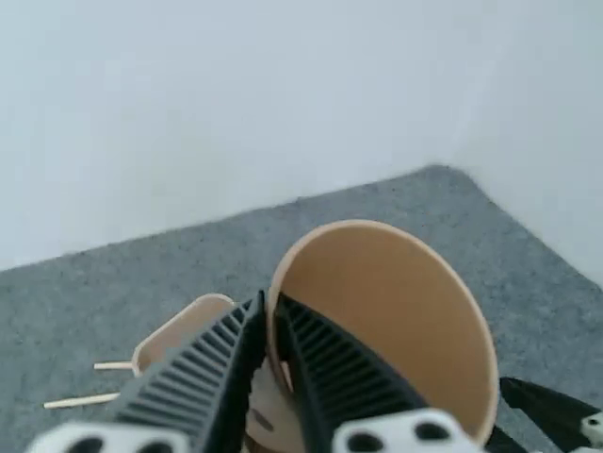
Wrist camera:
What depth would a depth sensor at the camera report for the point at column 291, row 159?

~54.6 centimetres.

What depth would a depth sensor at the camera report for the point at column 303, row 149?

~56.3 centimetres.

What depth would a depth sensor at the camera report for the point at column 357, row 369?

~9.3 centimetres.

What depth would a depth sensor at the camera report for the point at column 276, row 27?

~45.7 centimetres.

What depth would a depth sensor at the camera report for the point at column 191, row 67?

~45.9 centimetres.

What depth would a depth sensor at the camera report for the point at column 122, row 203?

~42.9 centimetres.

